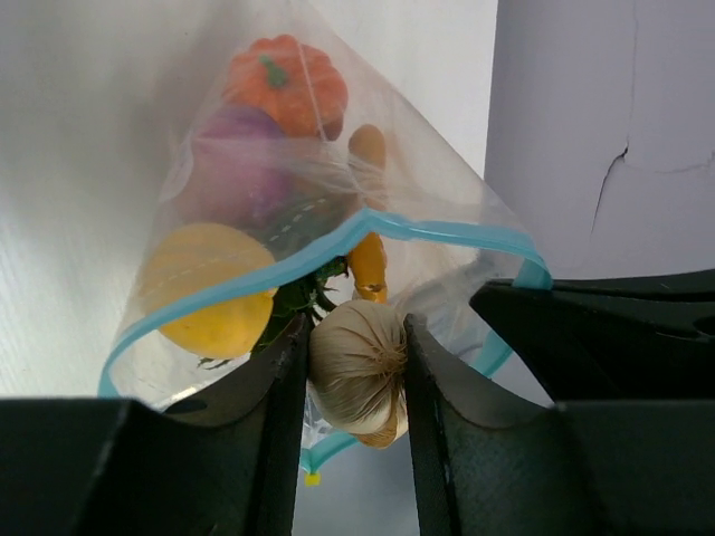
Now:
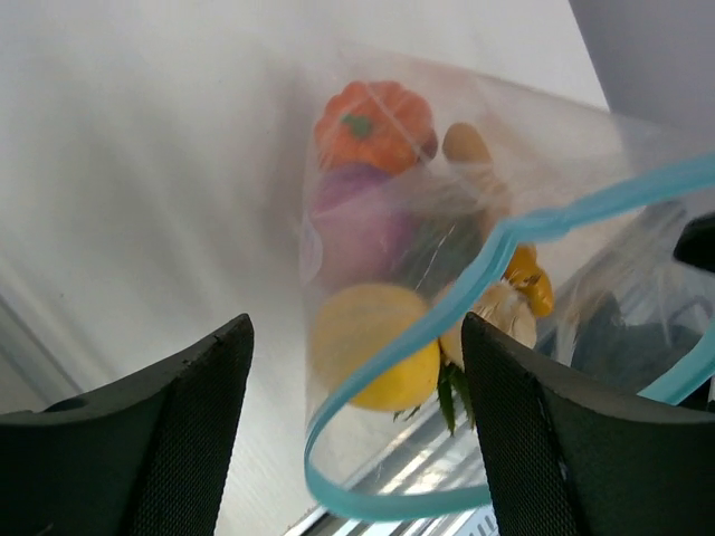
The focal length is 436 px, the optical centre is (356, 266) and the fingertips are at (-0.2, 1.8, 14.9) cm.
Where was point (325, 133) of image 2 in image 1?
[241, 66]
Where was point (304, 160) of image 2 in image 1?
[211, 81]
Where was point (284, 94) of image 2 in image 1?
[220, 3]
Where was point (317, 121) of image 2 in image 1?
[239, 51]
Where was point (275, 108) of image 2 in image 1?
[204, 11]
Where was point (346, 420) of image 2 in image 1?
[154, 346]
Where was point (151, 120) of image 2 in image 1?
out of view
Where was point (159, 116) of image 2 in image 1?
out of view
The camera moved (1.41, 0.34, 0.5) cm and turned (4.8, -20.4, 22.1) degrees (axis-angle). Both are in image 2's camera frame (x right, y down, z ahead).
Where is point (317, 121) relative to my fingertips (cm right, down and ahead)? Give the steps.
In image 1: (239, 51)
Lens distortion: small
Corrected for the turn = (239, 51) rotated by (-4.8, 20.4, -22.1) degrees = (336, 130)
Parallax in x = 336 - 317 = 19 px
Pixels from centre = 336 - 356 = -20 px
Depth = (focal length * move right - pixels from centre * move ahead) / parallax = (436 * 1.41 - (-20) * 0.5) / 19 = (614.76 - (-10)) / 19 = 624.76 / 19 = 32.9 cm
Right of the camera = (x - centre x) * depth / focal length = (317 - 356) * 32.9 / 436 = -2.9 cm
Down from the camera = (y - centre y) * depth / focal length = (121 - 266) * 32.9 / 436 = -10.9 cm
Offset = (right, down, depth) - fingertips = (-2.9, -10.9, 32.9) - (-0.2, 1.8, 14.9) = (-2.7, -12.7, 18.0) cm
Between the fingers? no
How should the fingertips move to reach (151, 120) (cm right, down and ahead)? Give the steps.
In image 1: out of view, so can't triangulate
Depth by eye ≈ 29.4 cm
Right of the camera = (x - centre x) * depth / focal length = (151 - 356) * 29.4 / 436 = -13.8 cm
Down from the camera = (y - centre y) * depth / focal length = (120 - 266) * 29.4 / 436 = -9.8 cm
Offset = (right, down, depth) - fingertips = (-13.8, -9.8, 29.4) - (-0.2, 1.8, 14.9) = (-13.6, -11.6, 14.5) cm
Between the fingers? no
